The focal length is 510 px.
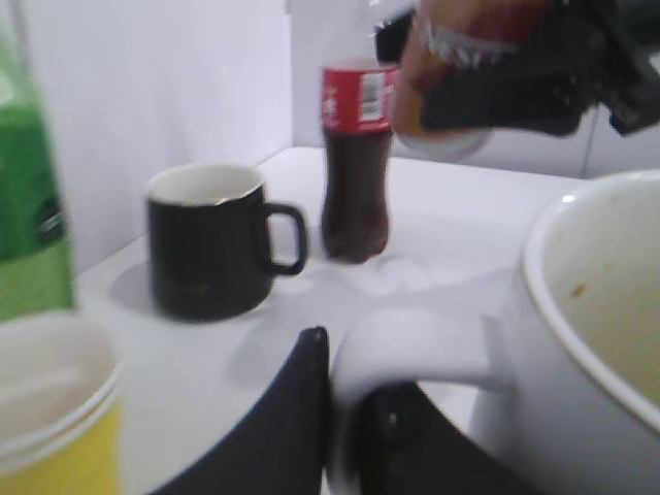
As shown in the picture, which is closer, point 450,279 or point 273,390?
point 273,390

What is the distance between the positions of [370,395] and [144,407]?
9.20 inches

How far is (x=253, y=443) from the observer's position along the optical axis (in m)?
0.073

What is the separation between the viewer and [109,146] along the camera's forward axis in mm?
425

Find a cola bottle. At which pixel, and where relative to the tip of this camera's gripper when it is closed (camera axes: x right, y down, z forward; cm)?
(356,166), offset (1.8, -8.1, 27.5)

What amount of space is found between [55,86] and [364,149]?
0.229 metres

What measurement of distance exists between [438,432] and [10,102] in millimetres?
234

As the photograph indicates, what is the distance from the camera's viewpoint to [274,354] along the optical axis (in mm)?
323

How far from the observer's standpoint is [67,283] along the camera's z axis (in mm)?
268

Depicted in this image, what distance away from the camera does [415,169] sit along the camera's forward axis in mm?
649

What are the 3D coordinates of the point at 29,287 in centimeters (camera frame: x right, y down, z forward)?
(-14.5, 2.8, 24.8)

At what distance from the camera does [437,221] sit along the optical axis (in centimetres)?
50.8

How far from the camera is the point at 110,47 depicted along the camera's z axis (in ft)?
1.344

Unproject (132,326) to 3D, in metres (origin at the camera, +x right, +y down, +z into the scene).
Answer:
(-0.135, 0.066, 0.350)

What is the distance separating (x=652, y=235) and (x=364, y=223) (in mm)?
310

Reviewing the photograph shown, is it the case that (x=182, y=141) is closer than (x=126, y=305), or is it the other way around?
(x=126, y=305)

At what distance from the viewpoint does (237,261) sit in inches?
13.54
